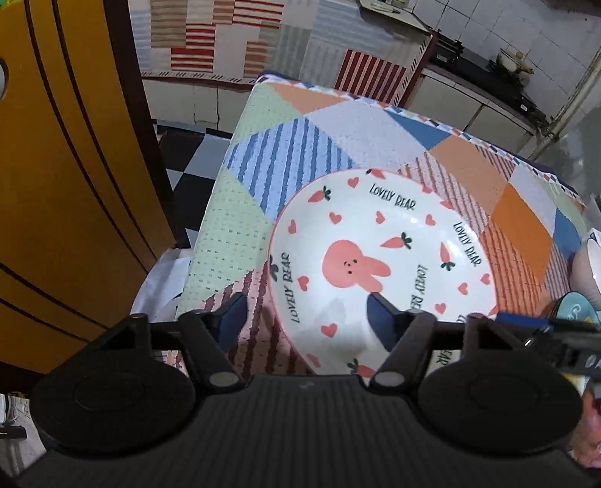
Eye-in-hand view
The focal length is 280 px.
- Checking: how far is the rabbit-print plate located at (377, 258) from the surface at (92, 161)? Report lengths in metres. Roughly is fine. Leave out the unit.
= 0.32
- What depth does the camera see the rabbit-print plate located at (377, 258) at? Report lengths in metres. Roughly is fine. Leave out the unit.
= 0.23
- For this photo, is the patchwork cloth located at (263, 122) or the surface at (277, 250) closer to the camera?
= surface at (277, 250)
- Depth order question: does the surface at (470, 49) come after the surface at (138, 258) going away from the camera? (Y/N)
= Y
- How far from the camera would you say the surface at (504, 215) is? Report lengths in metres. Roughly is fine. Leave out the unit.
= 0.31
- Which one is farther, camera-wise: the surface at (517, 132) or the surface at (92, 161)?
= surface at (517, 132)
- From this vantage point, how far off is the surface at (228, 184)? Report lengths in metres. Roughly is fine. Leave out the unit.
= 0.25
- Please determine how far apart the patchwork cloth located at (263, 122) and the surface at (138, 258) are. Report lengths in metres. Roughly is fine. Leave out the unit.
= 0.30
